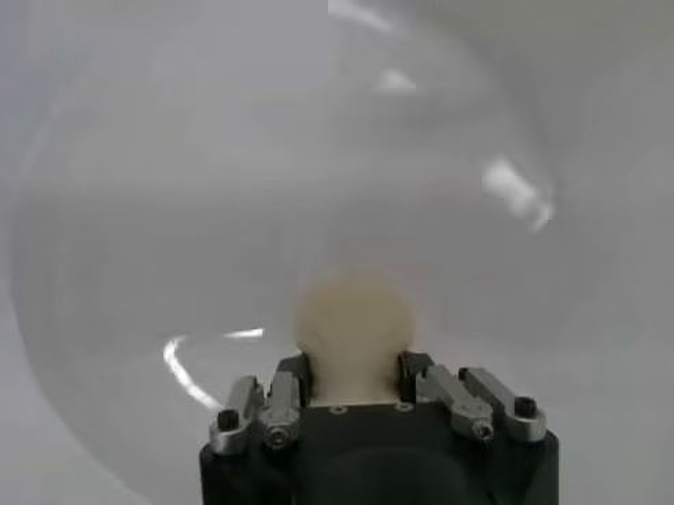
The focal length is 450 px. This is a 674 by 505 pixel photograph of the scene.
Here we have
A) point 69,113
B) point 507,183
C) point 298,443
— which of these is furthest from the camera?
point 507,183

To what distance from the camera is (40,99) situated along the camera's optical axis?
270mm

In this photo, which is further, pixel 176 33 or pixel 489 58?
pixel 489 58

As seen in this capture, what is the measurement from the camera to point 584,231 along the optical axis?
298 mm

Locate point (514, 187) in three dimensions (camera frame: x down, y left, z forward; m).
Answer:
(-0.041, -0.111, 0.286)

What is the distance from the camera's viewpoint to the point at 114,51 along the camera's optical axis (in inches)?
10.79

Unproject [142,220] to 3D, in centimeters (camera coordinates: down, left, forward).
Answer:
(-1.9, 11.3, 26.1)

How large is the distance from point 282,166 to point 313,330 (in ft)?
0.339

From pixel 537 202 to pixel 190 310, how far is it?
0.741ft

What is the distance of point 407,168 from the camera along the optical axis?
0.925 feet

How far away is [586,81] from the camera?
0.984 feet

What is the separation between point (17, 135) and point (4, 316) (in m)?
0.109

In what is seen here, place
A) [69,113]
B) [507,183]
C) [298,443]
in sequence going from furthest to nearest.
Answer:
[507,183] > [69,113] > [298,443]

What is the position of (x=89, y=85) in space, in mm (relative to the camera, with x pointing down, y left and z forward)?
(-91, 136, 246)

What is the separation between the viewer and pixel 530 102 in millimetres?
297

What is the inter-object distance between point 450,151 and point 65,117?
224 mm

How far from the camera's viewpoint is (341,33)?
10.57 inches

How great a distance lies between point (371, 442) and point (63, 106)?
26.3 centimetres

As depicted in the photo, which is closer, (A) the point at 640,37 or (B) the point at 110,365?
(B) the point at 110,365

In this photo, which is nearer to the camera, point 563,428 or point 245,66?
point 245,66

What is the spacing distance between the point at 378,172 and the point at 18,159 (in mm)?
217

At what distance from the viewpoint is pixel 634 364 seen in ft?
0.991

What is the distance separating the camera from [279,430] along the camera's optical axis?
0.470 ft
